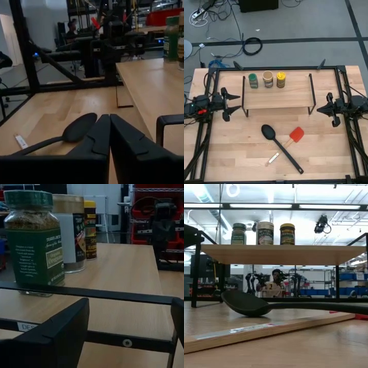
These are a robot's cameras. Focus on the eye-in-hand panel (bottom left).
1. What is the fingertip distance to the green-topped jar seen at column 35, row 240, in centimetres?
11.7
